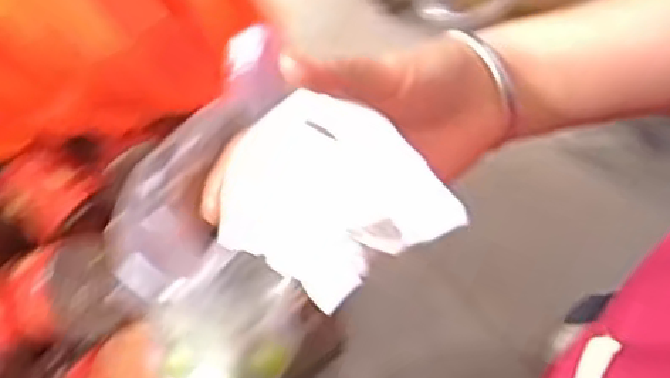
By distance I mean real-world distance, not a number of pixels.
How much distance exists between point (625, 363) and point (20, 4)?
1.677 feet

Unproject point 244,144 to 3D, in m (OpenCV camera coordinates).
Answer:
(-0.040, -0.020, 0.393)

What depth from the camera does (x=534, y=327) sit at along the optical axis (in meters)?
1.34

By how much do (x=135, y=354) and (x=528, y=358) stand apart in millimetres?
742

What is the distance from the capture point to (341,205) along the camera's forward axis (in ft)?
1.30

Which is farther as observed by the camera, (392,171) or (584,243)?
(584,243)

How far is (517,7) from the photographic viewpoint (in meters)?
1.35

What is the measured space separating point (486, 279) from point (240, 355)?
729 mm

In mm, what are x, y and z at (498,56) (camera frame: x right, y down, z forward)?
(73, -59, 398)

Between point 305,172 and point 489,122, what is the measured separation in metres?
0.09

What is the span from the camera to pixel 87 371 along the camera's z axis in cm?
76.0

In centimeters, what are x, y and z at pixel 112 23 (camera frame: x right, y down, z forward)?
(-15.9, -11.8, 64.0)

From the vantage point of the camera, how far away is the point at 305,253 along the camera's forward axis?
1.232 feet

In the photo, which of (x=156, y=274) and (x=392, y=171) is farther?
(x=156, y=274)

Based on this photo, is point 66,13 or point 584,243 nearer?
point 66,13

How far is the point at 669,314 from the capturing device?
0.918 feet

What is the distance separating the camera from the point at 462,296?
1.34 m

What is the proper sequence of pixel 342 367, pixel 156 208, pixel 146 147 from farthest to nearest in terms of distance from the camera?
pixel 342 367 > pixel 146 147 > pixel 156 208

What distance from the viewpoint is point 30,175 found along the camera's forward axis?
794 mm

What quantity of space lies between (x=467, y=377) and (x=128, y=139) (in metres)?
0.76

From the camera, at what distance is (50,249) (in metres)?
0.76

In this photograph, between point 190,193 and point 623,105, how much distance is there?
1.198 ft

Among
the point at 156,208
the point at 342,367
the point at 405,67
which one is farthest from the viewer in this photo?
the point at 342,367
